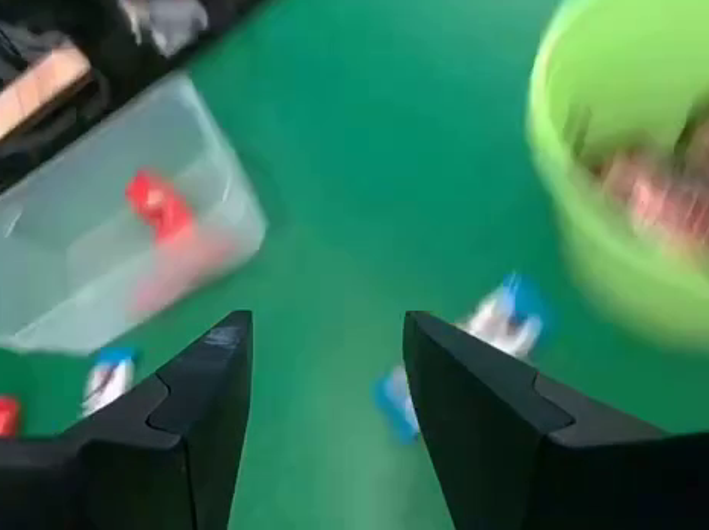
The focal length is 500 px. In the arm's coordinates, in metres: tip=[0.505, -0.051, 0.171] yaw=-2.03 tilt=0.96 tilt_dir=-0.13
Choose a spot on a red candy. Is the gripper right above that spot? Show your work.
Red candy: at (151, 203)
Going straight down, the gripper lands at: (456, 448)
Offset right in the picture ≈ -0.178 m
Offset up in the picture ≈ 0.168 m
Picture right, in the arm's axes = (cos(yaw), sin(yaw)) = (cos(-2.03), sin(-2.03)) = (-0.443, -0.896)
Picture up, in the arm's axes = (-sin(yaw), cos(yaw)) = (0.896, -0.443)
Move = offset right × picture right + offset up × picture up = -0.178 × (-0.443, -0.896) + 0.168 × (0.896, -0.443) = (0.229, 0.085) m
Target = tip + move = (0.505, -0.051) + (0.229, 0.085) = (0.734, 0.034) m
Length of the move = √(0.229² + 0.085²) = 0.244 m
Lined up (within 0.02 m)? 0.244 ≥ 0.02, so no
